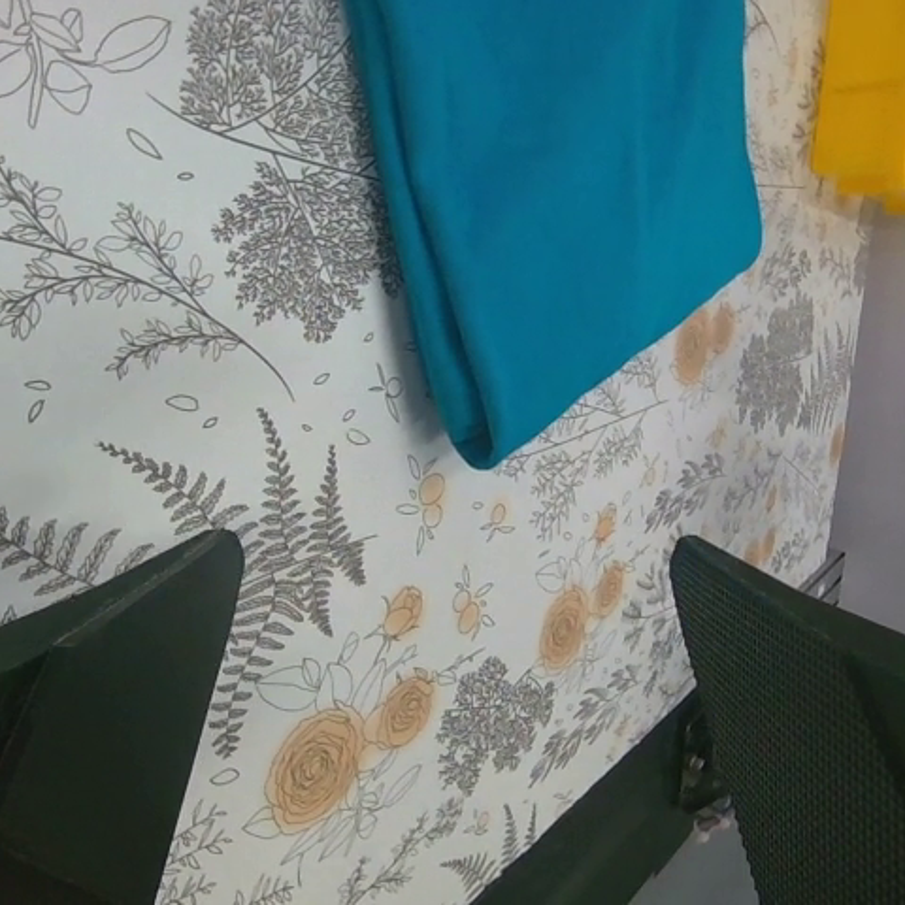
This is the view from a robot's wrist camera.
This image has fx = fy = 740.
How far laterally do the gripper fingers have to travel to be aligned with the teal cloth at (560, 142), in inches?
Right by 1.3 in.
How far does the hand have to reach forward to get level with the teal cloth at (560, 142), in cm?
About 14.7 cm.
